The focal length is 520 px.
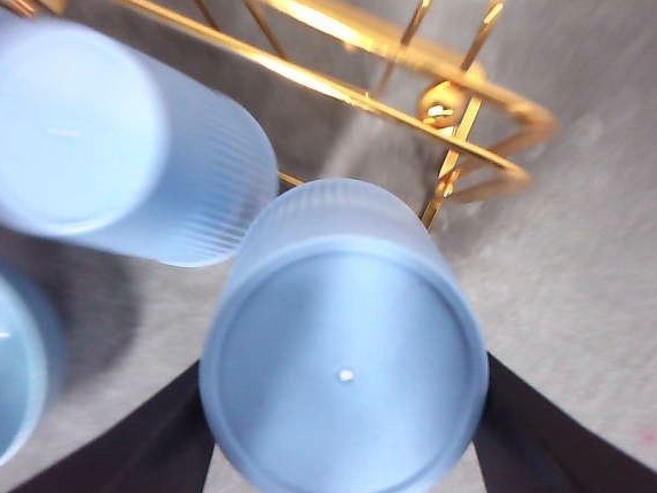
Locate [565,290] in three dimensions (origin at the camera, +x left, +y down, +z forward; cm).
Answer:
(-12.5, 2.3, 27.1)

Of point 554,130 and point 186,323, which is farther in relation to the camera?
point 186,323

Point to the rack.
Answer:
(470, 143)

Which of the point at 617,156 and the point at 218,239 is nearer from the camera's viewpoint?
the point at 218,239

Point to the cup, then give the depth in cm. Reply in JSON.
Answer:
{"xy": [344, 397], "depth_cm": 9.8}

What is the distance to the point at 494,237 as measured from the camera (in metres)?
0.272

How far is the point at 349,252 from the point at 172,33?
232mm

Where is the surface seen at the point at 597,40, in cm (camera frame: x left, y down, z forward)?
(-13.5, -10.3, 25.7)

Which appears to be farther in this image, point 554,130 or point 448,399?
point 554,130

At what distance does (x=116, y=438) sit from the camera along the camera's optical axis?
0.085 meters

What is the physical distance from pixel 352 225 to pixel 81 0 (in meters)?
0.258

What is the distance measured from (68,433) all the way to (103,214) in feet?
0.727

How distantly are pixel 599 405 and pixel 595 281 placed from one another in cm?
6.7

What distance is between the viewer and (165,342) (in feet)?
0.966

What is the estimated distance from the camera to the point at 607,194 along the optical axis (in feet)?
0.866

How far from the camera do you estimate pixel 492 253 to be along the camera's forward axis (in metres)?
0.273

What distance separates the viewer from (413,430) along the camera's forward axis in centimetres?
9.9

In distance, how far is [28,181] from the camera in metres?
0.139

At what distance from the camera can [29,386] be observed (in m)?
0.289
